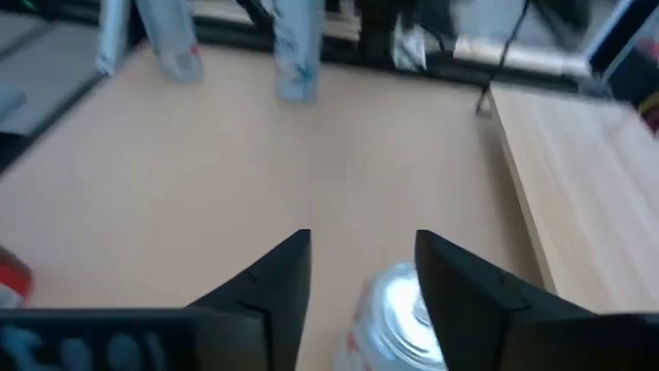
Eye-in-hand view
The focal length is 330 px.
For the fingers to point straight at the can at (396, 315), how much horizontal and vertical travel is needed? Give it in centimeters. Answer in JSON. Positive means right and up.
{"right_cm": 1.9, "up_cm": -5.6}

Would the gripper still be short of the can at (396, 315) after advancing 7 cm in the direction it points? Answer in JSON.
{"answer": false}

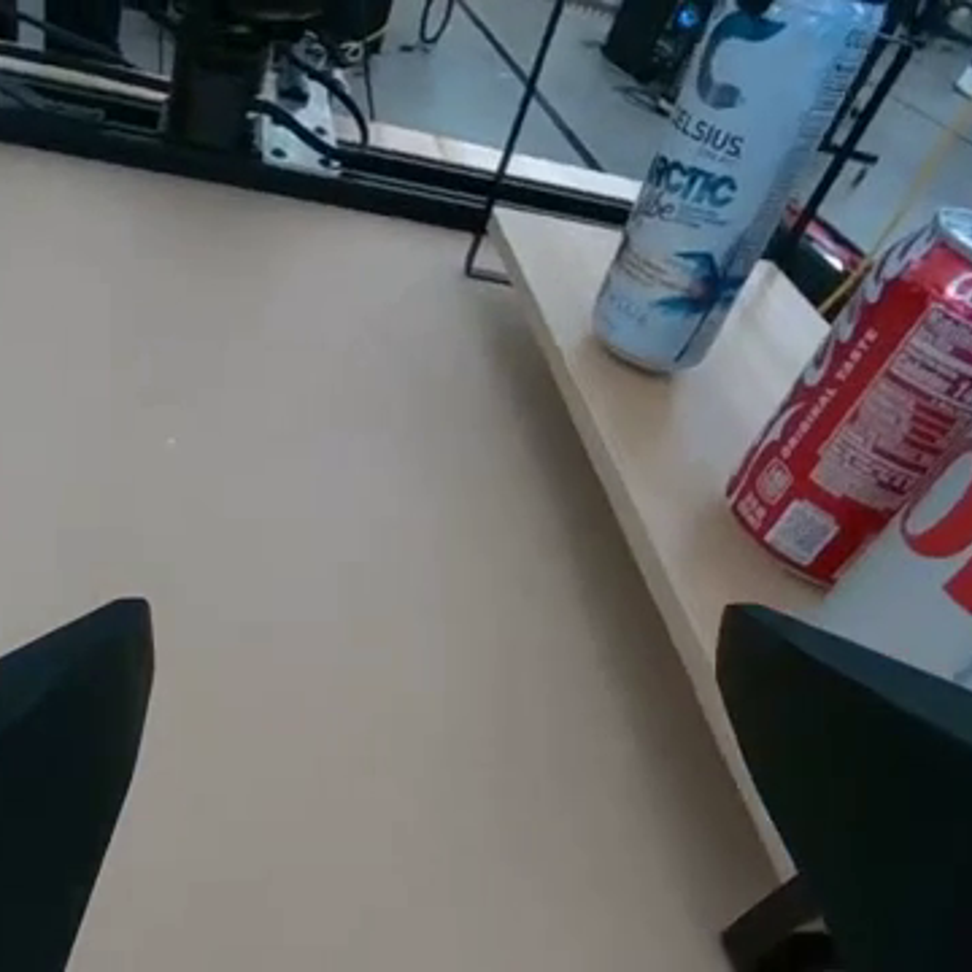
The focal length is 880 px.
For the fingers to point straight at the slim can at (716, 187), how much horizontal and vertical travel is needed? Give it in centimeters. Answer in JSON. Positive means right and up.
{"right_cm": 12.7, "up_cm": 4.7}

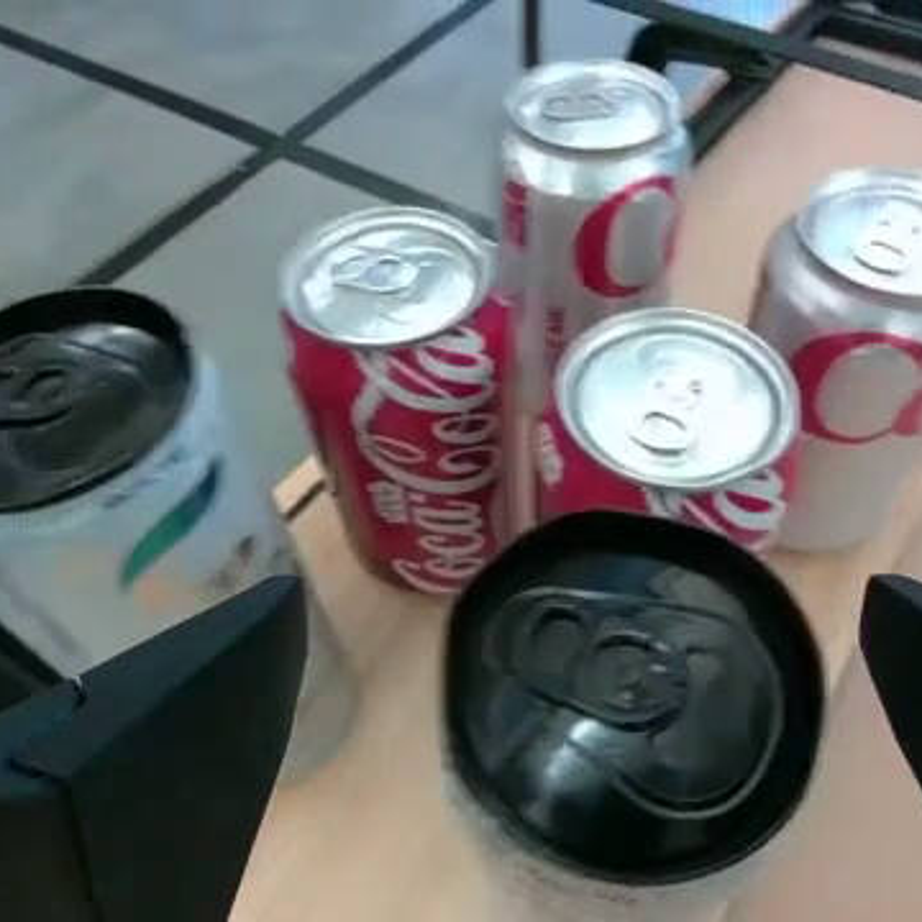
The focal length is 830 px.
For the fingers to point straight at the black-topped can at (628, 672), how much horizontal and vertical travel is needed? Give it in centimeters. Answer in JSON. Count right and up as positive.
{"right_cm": 0.7, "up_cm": -1.3}

